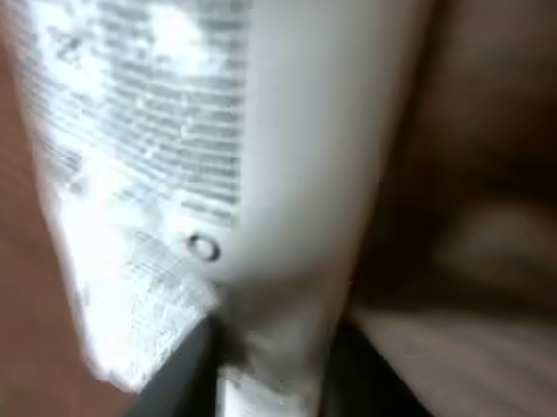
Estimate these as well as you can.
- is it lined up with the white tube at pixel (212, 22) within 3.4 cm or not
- No
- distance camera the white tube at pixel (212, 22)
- Approx. 7.4 cm
